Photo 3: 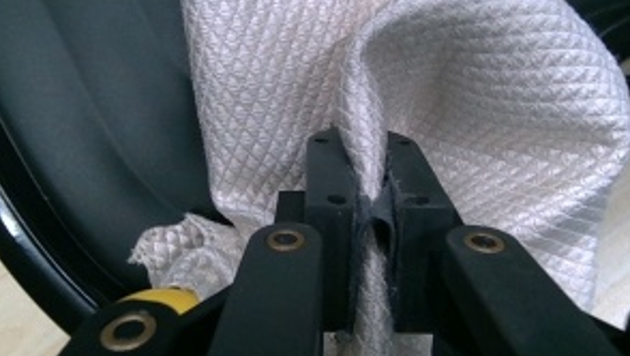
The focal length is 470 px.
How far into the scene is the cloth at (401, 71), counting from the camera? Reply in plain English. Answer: Somewhere near 115 mm.
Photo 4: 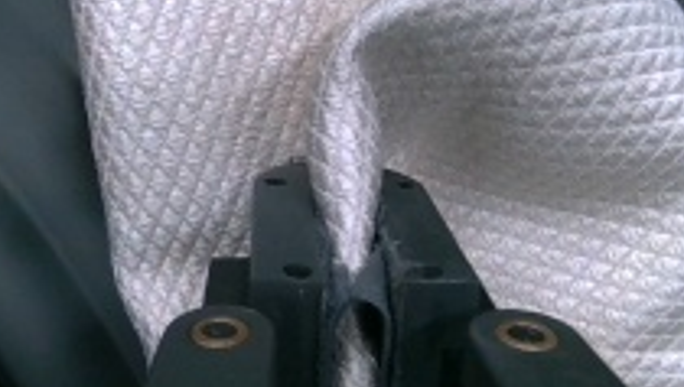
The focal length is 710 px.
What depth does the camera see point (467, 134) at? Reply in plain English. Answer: Around 133 mm.
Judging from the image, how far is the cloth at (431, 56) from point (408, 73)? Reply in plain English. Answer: Estimated: 5 mm.
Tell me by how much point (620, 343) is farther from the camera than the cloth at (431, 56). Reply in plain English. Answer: Point (620, 343) sits 21 mm further back.
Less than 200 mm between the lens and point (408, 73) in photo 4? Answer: yes
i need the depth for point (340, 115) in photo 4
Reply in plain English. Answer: The depth is 101 mm.
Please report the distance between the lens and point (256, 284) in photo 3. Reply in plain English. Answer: 65 mm or so.
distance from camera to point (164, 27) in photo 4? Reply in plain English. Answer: Point (164, 27) in photo 4 sits about 132 mm away.
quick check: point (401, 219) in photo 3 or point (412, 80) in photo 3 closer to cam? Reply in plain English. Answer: Should be point (401, 219) in photo 3.
